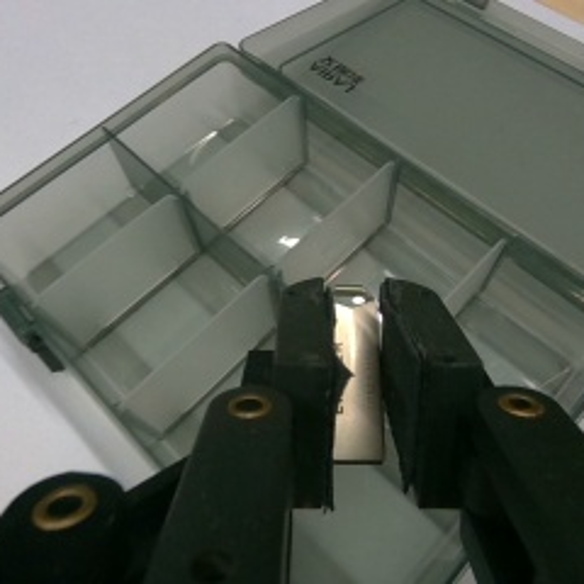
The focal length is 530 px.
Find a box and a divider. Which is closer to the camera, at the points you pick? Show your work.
Box: pixel (414, 142), depth ≈ 24.0 cm
Divider: pixel (171, 390), depth ≈ 17.1 cm
Depths: 17.1 < 24.0
Answer: divider
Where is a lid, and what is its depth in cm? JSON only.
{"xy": [582, 152], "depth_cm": 23.6}
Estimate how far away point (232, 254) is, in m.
0.197
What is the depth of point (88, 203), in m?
0.224
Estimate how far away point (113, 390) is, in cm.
19.8
